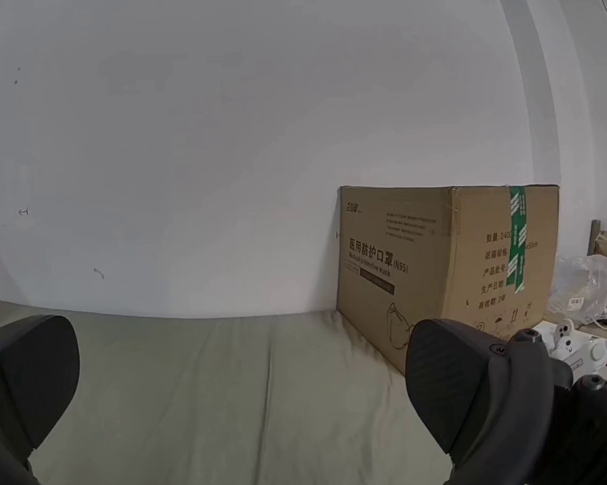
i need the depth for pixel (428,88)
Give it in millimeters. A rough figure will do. It's roughly 1211mm from the lens.
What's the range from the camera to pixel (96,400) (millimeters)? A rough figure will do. About 525mm.
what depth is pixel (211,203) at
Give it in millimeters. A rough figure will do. 1027mm or so.
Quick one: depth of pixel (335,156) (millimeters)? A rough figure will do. The camera is 1135mm from pixel (335,156).
